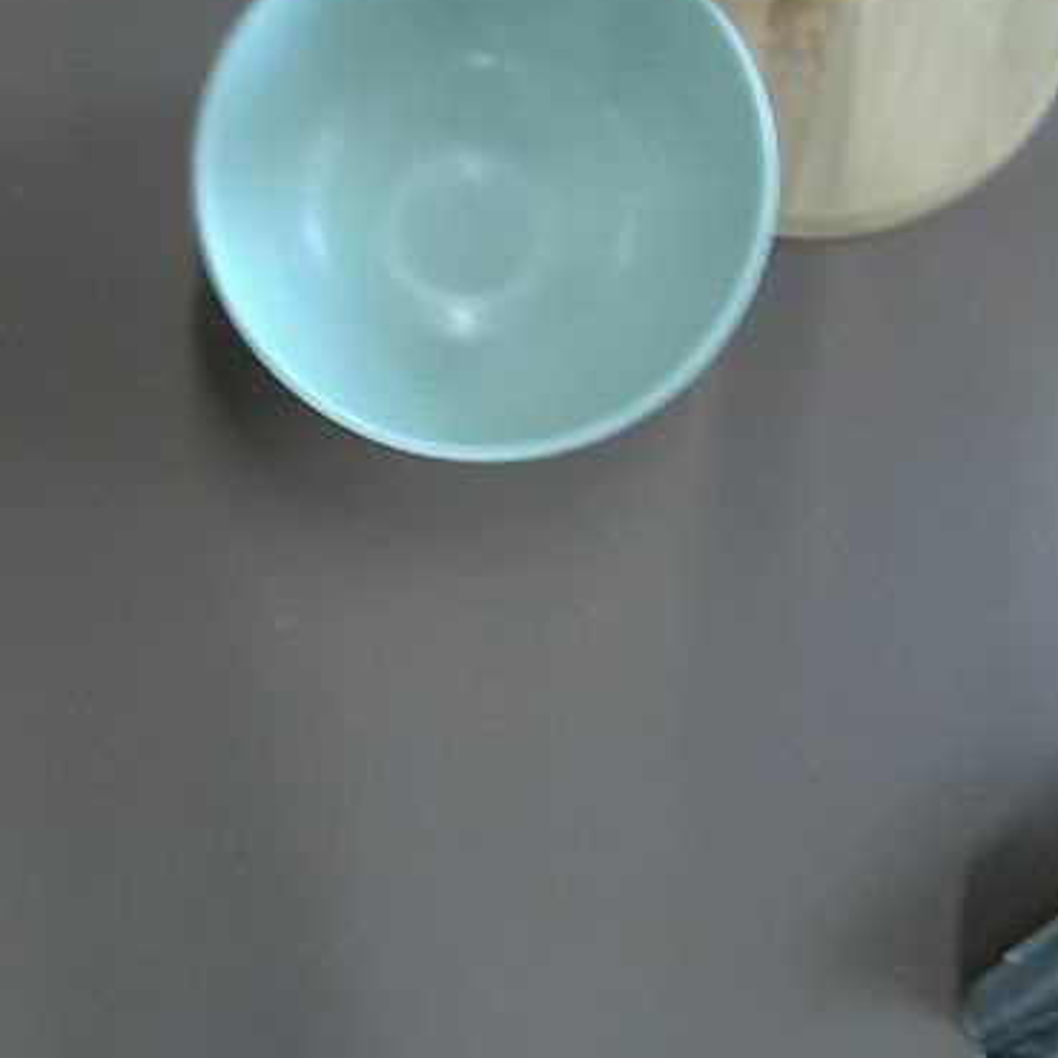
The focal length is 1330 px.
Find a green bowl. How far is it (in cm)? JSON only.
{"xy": [488, 167], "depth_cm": 35.3}
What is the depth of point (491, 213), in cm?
35.4
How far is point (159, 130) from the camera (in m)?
0.36
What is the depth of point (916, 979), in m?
0.36
